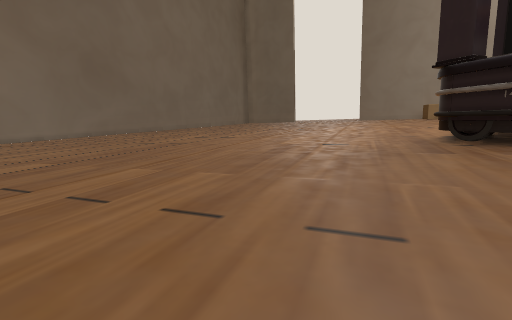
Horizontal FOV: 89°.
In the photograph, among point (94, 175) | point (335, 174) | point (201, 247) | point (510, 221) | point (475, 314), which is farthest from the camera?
point (94, 175)

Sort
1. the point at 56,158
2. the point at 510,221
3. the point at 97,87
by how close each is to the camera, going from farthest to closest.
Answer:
the point at 97,87 → the point at 56,158 → the point at 510,221

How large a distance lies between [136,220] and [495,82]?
3.500 ft

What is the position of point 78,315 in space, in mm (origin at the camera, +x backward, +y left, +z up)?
(-150, 102, -89)

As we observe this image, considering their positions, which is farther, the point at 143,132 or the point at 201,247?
the point at 143,132

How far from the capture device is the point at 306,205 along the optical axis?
12.59 inches

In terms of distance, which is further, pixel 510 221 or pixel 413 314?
pixel 510 221

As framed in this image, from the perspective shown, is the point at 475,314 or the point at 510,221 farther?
the point at 510,221

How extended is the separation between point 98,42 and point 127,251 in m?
2.544

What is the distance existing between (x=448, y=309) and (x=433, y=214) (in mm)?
159

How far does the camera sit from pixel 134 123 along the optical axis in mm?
2557

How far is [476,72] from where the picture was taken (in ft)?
2.810

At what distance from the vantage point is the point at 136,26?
8.351 ft

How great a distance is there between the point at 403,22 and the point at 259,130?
3181mm

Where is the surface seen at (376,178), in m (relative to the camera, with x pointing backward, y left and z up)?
(-0.440, -0.203, -0.031)

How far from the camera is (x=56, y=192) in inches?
16.64

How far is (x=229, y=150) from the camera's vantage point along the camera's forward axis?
2.936 ft

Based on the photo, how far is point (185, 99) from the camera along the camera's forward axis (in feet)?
10.729

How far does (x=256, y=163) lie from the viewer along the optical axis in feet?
2.046

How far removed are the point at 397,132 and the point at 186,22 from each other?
9.505ft

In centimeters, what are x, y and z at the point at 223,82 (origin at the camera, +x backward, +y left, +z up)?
(-412.9, 51.3, 122.4)

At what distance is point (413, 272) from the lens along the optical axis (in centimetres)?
17.9

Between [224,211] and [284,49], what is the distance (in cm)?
476.3
